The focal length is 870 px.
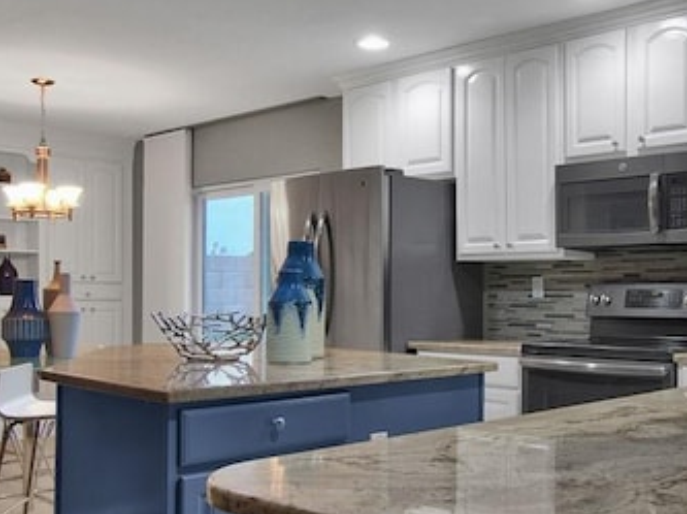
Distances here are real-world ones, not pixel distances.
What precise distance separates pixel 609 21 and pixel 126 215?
182 inches

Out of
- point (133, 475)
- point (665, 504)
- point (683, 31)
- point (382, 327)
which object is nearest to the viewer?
point (665, 504)

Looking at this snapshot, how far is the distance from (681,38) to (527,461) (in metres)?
3.05

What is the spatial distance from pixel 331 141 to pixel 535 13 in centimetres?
200

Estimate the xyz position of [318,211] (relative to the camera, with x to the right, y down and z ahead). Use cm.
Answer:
(-12, -23, 457)

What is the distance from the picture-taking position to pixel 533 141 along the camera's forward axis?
13.5 feet

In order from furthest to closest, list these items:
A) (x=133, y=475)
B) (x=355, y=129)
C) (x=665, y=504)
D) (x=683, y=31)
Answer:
(x=355, y=129) > (x=683, y=31) > (x=133, y=475) > (x=665, y=504)

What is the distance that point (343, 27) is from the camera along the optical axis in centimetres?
417

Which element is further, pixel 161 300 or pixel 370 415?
pixel 161 300

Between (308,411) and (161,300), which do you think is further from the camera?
(161,300)

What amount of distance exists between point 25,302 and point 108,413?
827 millimetres

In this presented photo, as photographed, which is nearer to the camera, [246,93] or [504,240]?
[504,240]

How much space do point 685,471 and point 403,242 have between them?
11.2 feet

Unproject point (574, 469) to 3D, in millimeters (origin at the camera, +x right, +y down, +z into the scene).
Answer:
(256, 236, 941)

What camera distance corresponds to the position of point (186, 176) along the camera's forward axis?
6.68 meters

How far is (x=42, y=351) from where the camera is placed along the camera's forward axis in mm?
2969

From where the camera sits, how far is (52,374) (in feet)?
7.78

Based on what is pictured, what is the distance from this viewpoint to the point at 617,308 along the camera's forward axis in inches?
159

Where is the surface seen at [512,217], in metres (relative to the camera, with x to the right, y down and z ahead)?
(0.82, -0.19, 4.20)

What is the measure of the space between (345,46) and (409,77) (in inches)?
17.0

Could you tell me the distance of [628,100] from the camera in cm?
373

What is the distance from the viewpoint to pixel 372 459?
1.03 metres

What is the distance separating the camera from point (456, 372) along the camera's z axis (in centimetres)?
259
